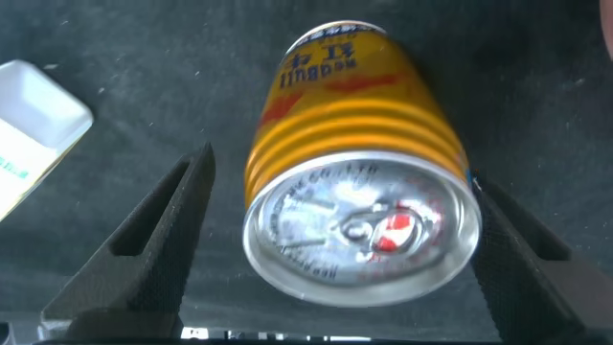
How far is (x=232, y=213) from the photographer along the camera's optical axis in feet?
0.662

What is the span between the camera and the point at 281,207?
0.070 metres

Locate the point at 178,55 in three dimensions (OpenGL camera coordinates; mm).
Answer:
(-56, 54, -138)

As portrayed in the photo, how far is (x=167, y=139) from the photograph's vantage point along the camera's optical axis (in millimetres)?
168

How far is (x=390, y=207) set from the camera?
6.9 cm

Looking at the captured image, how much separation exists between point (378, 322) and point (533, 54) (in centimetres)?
23.9

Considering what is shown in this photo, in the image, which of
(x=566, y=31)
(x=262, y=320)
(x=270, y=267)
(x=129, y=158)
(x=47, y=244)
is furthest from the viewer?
(x=262, y=320)

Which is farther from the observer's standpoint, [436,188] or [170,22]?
[170,22]

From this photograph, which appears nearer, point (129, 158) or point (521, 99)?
point (521, 99)

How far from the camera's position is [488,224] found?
84 mm

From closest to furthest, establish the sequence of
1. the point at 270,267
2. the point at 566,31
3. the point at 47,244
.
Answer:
the point at 270,267
the point at 566,31
the point at 47,244

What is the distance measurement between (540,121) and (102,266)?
18.2cm

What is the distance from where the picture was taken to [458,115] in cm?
14.7

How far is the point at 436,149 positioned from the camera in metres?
0.065

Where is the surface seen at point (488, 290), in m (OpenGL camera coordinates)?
(0.051, -0.032, -0.085)

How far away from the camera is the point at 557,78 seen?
13.3 cm

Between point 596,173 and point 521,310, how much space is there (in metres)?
0.141

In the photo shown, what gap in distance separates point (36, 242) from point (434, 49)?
299 millimetres

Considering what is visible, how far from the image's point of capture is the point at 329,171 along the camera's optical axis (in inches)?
2.50

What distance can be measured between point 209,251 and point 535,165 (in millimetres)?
212

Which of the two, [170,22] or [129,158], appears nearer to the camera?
[170,22]

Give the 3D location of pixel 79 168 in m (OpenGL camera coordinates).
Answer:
(-0.136, 0.005, -0.186)

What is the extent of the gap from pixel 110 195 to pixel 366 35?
7.17 inches
